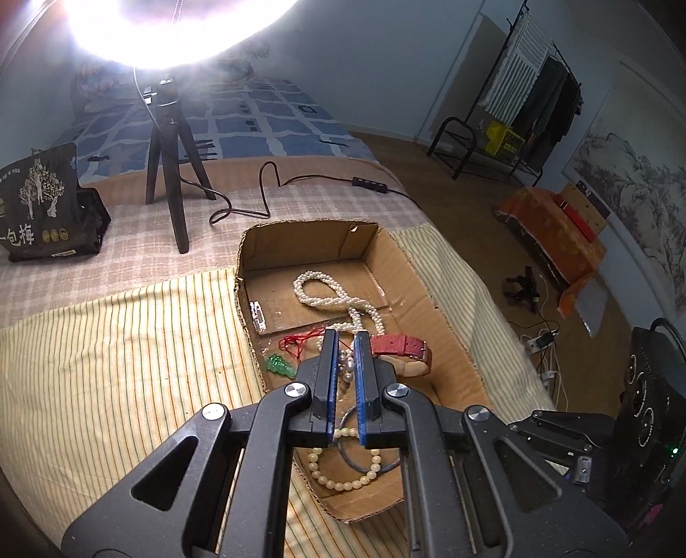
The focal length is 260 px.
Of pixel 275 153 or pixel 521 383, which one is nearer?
pixel 521 383

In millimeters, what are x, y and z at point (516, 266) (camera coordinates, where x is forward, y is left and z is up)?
(1151, -886, 21)

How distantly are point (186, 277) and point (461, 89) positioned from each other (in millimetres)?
2248

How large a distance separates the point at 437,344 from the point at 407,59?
1831 mm

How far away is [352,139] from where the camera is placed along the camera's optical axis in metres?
0.683

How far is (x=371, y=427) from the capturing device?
0.224ft

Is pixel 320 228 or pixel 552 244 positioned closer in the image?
pixel 320 228

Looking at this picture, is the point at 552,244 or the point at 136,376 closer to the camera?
the point at 136,376

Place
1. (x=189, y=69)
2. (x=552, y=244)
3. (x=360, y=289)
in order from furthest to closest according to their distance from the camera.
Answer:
(x=552, y=244), (x=189, y=69), (x=360, y=289)

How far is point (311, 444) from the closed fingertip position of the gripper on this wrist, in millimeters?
67

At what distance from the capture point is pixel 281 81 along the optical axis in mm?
1073

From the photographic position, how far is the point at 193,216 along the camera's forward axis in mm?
314

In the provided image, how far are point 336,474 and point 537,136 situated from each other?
8.344 ft

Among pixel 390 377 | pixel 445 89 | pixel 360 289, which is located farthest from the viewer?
pixel 445 89

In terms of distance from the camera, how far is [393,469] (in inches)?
7.08

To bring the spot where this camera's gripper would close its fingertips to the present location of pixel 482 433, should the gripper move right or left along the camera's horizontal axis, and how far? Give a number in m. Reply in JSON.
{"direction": "right", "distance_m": 0.038}

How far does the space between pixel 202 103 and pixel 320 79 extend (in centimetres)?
92.2

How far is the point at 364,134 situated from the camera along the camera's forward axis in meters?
1.677

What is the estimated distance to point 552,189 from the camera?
7.261ft

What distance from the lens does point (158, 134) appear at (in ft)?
0.669

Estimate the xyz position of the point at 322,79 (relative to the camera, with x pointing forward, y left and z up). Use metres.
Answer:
(1.271, 0.129, 1.137)

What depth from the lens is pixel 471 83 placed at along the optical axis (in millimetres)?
1544

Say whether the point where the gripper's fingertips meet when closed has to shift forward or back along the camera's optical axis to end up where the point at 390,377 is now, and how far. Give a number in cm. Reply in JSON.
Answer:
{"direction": "back", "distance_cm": 4.0}

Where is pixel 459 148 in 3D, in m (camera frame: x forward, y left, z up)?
(2.029, -1.035, 1.094)

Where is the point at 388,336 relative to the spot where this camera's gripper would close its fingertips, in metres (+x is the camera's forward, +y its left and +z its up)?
(0.090, -0.038, -0.022)

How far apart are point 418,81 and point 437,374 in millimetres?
1928

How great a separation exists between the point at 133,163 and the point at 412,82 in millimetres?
1788
